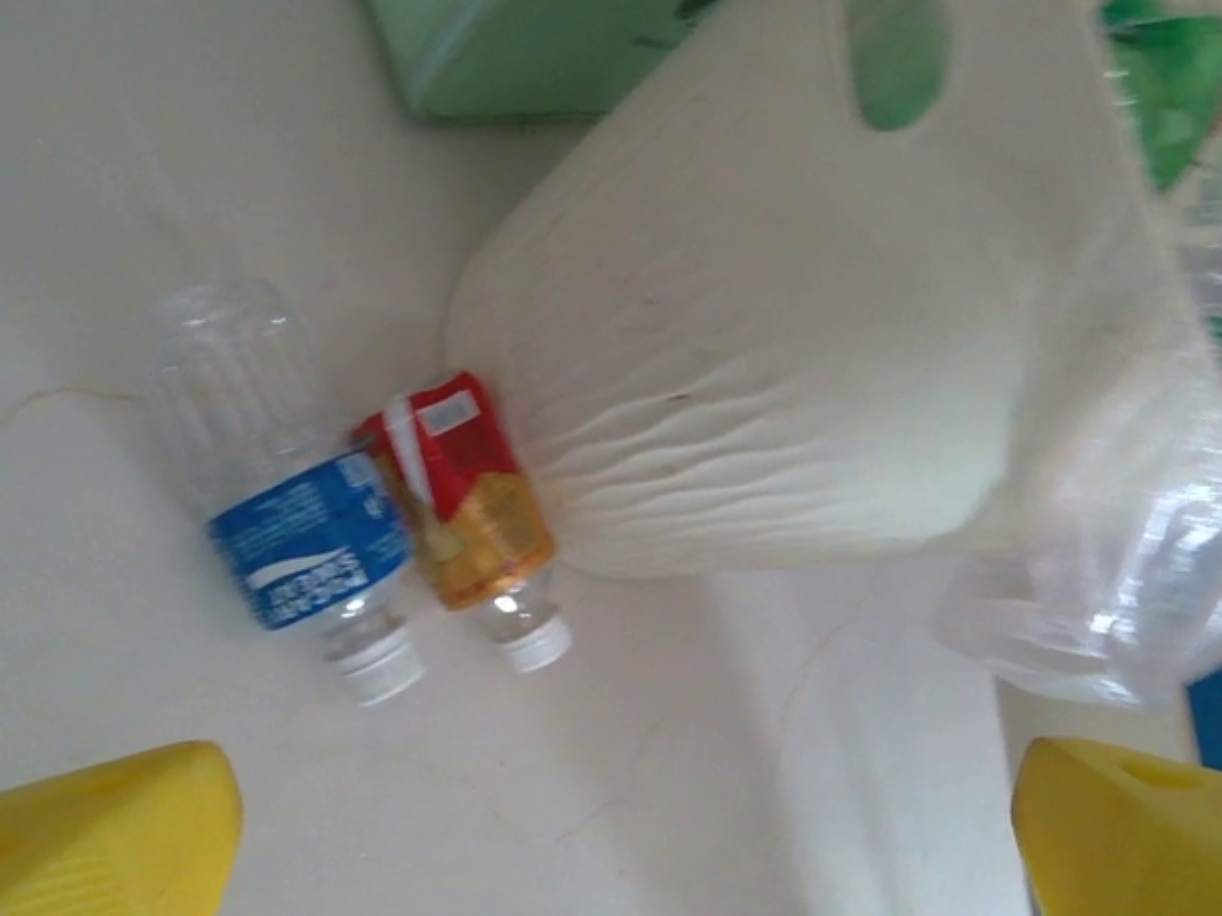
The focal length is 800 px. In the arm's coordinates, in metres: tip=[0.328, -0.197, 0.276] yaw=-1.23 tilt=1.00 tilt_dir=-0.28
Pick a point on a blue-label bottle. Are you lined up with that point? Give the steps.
Blue-label bottle: pixel (286, 517)
Going straight down, the gripper lands at: (141, 754)
Offset right in the picture ≈ 0.022 m
Offset up in the picture ≈ 0.077 m
Picture right, in the arm's axes = (cos(yaw), sin(yaw)) = (cos(-1.23), sin(-1.23)) = (0.334, -0.942)
Picture up, in the arm's axes = (-sin(yaw), cos(yaw)) = (0.942, 0.334)
Move = offset right · picture right + offset up · picture up = 0.022 · (0.334, -0.942) + 0.077 · (0.942, 0.334) = (0.080, 0.005) m
Target = tip + move = (0.328, -0.197) + (0.080, 0.005) = (0.408, -0.192) m
Length of the move = √(0.080² + 0.005²) = 0.080 m
Lined up (within 0.02 m)? 0.080 ≥ 0.02, so no
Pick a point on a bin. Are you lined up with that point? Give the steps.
Bin: pixel (773, 406)
Going straight down, the gripper lands at: (141, 754)
Offset right in the picture ≈ 0.125 m
Offset up in the picture ≈ 0.104 m
Picture right, in the arm's axes = (cos(yaw), sin(yaw)) = (cos(-1.23), sin(-1.23)) = (0.334, -0.942)
Picture up, in the arm's axes = (-sin(yaw), cos(yaw)) = (0.942, 0.334)
Move = offset right · picture right + offset up · picture up = 0.125 · (0.334, -0.942) + 0.104 · (0.942, 0.334) = (0.140, -0.083) m
Target = tip + move = (0.328, -0.197) + (0.140, -0.083) = (0.468, -0.280) m
Length of the move = √(0.140² + (-0.083)²) = 0.163 m
Lined up (within 0.02 m)? 0.163 ≥ 0.02, so no
